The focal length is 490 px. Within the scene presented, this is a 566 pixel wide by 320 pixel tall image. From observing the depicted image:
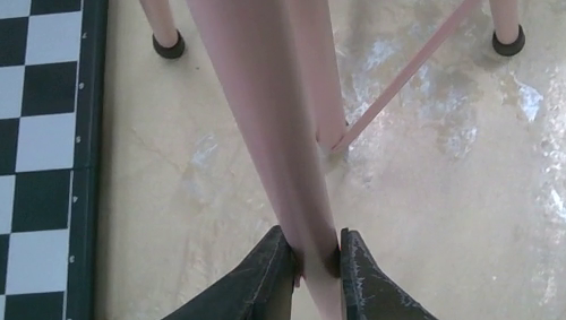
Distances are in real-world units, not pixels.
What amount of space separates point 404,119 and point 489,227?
85mm

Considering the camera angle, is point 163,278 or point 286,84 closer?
point 286,84

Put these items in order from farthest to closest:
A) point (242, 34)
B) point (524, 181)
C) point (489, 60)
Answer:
1. point (489, 60)
2. point (524, 181)
3. point (242, 34)

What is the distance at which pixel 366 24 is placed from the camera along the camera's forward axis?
1.064 ft

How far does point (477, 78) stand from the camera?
0.303m

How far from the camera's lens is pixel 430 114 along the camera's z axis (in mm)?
303

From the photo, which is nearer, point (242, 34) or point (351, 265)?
point (242, 34)

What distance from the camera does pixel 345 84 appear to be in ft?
1.040

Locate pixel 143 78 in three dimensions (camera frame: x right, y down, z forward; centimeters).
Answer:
(-9.3, -5.5, 34.2)

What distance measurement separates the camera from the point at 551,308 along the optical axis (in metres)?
0.266

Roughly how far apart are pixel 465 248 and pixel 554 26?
0.159m

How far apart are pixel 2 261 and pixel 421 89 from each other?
27.5 centimetres

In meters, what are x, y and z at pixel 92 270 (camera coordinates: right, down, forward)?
(-0.110, 0.065, 0.298)

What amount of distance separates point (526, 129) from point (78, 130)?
0.280m

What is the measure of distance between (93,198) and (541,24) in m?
0.305

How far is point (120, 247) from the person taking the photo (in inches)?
12.52

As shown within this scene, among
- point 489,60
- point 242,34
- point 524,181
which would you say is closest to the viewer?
point 242,34

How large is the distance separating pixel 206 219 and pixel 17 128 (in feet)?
0.432

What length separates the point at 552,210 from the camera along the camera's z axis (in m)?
0.277

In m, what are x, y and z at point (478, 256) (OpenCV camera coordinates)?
(0.117, 0.058, 0.279)

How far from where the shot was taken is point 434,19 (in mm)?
317

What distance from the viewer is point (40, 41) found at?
337 millimetres

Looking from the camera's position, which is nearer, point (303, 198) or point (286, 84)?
point (286, 84)
